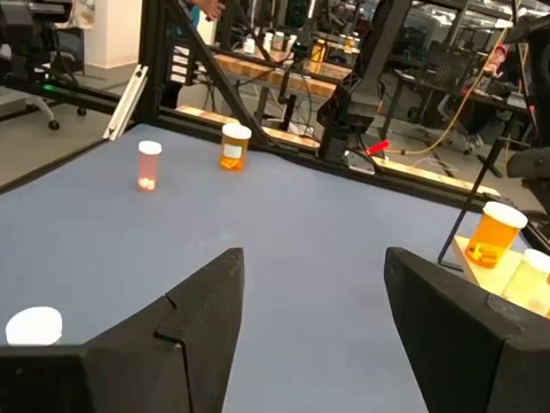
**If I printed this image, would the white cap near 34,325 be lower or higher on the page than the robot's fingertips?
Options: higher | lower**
lower

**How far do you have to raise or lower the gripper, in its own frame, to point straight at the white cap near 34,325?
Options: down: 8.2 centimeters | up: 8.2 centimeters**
down: 8.2 centimeters

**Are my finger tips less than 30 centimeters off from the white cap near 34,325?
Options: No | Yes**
Yes

